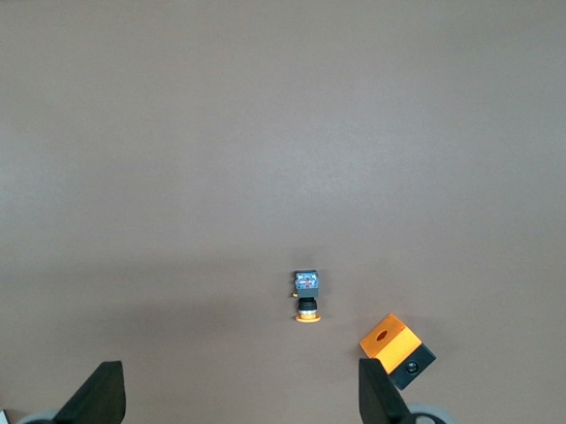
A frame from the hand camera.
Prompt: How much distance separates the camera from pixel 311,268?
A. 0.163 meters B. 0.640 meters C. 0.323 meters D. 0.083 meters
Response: B. 0.640 meters

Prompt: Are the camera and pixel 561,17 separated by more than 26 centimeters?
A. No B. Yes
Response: B. Yes

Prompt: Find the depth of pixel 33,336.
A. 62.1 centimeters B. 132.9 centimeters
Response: A. 62.1 centimeters

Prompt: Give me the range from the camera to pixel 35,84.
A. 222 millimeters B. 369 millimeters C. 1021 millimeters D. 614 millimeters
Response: D. 614 millimeters

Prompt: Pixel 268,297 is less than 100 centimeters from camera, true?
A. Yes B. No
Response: A. Yes

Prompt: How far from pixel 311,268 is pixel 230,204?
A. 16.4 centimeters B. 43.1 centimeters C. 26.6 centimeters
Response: A. 16.4 centimeters

